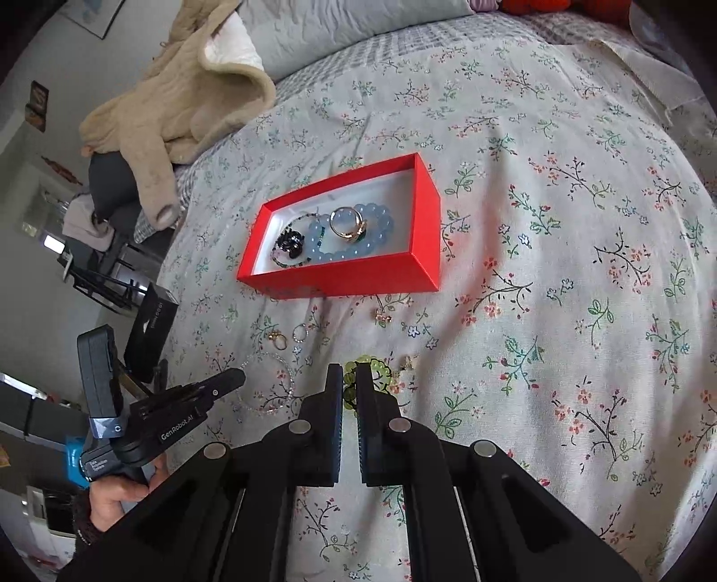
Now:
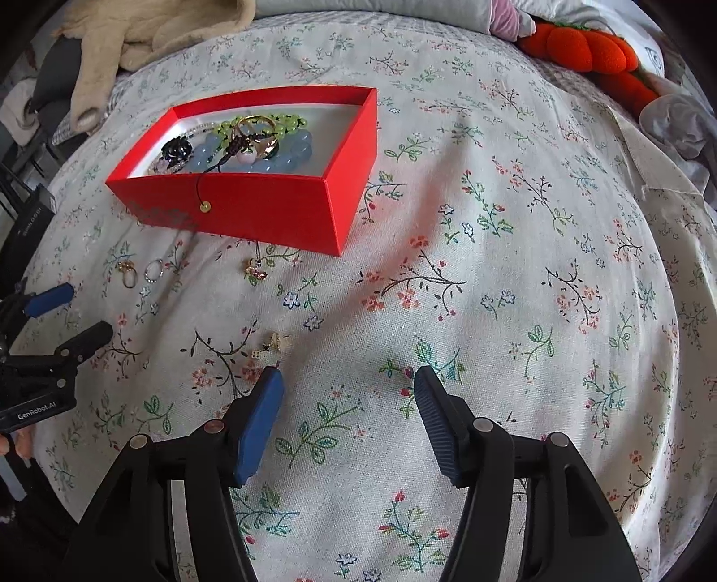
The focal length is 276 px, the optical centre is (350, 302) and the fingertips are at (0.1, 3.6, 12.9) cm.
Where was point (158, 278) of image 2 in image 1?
[305, 337]
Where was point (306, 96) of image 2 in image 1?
[369, 174]
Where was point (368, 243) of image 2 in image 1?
[455, 275]
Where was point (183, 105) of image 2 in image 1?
[271, 200]
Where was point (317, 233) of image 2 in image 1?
[417, 281]
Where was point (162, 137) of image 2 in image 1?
[267, 230]
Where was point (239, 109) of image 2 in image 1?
[320, 194]
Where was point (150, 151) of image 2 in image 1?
[262, 243]
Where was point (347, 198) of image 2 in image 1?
[431, 249]
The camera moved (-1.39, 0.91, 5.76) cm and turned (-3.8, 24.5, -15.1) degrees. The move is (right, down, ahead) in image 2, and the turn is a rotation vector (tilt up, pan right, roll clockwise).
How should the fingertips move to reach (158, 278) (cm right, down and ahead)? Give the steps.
In image 1: (305, 337)
Lens distortion: too large to triangulate
Estimated depth: about 16.2 cm
Right of the camera: about -13.8 cm
Down from the camera: about -1.7 cm
Offset = (right, down, depth) - fingertips = (-13.8, -1.7, 16.2) - (0.1, 3.6, 12.9) = (-13.9, -5.3, 3.3) cm
Would closing now pinch that exact spot? no
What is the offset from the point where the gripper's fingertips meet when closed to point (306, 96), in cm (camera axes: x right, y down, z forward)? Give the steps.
In image 1: (369, 174)
Lens distortion: too large to triangulate
Estimated depth: about 14.2 cm
Right of the camera: about -2.9 cm
Down from the camera: about -13.5 cm
Offset = (right, down, depth) - fingertips = (-2.9, -13.5, 14.2) - (0.1, 3.6, 12.9) = (-3.0, -17.1, 1.3) cm
Would closing now pinch that exact spot? no
